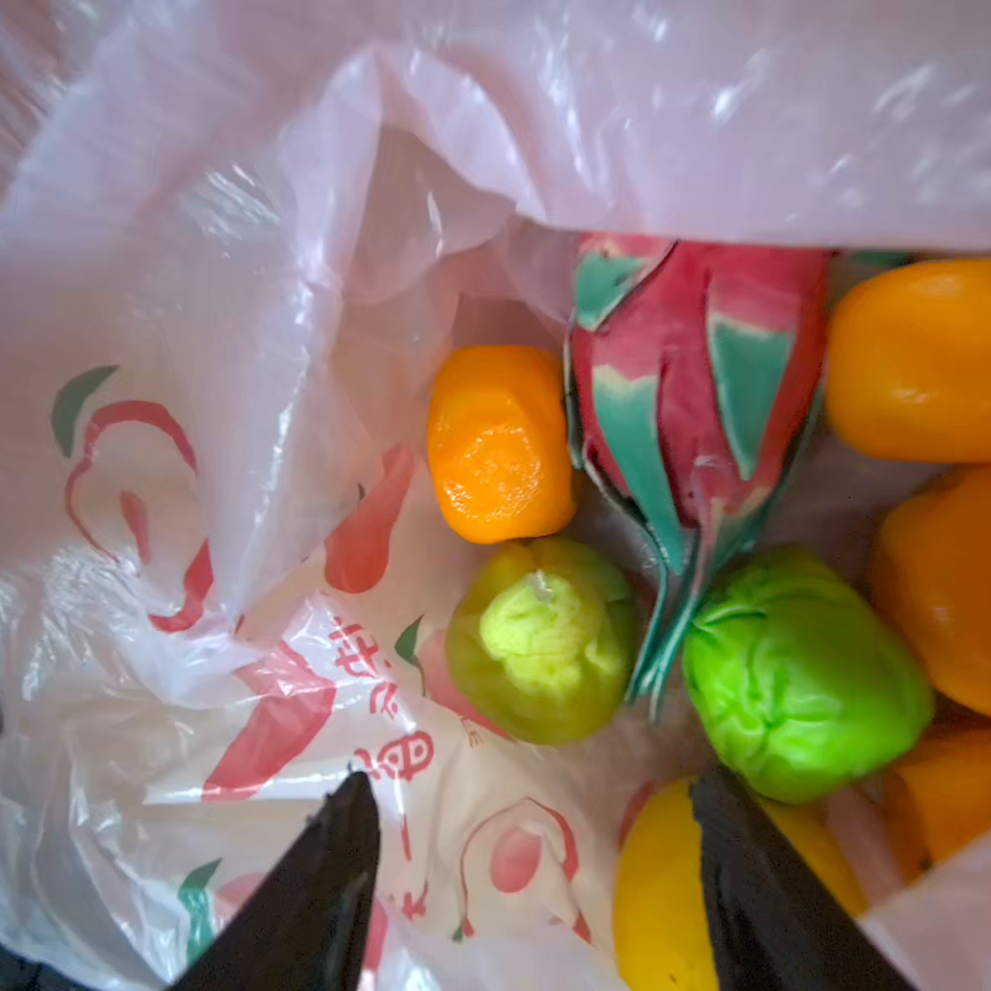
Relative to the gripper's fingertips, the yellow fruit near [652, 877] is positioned 0.037 metres right, 0.095 metres down and 0.040 metres forward.
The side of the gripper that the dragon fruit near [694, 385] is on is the right.
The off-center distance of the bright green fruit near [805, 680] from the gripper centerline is 0.078 metres right.
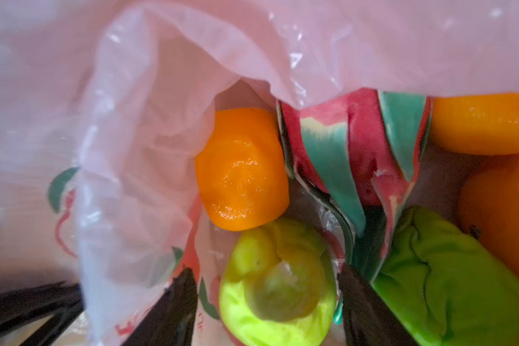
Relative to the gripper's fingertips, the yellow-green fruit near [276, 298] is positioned 0.005 metres right, 0.040 metres down and 0.018 metres forward.
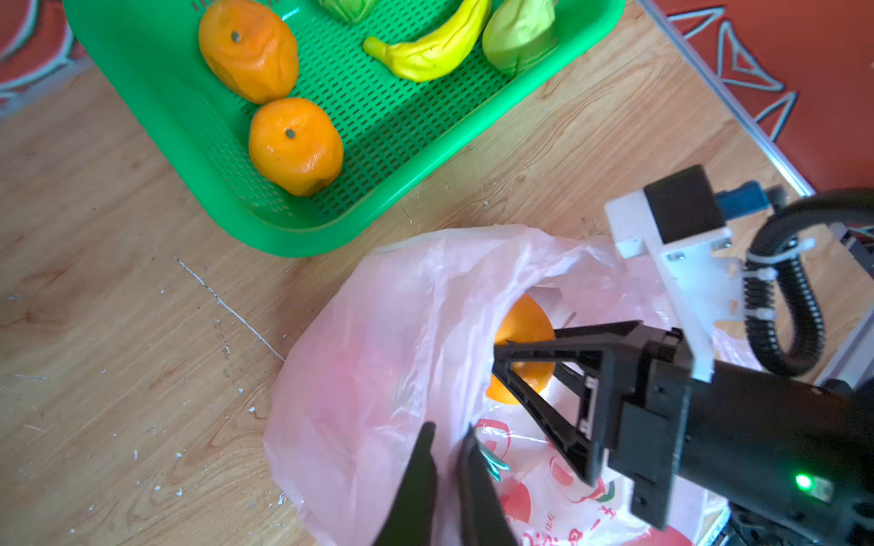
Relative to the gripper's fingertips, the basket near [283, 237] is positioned 0.102 metres left, 0.012 metres up and 0.126 metres forward.
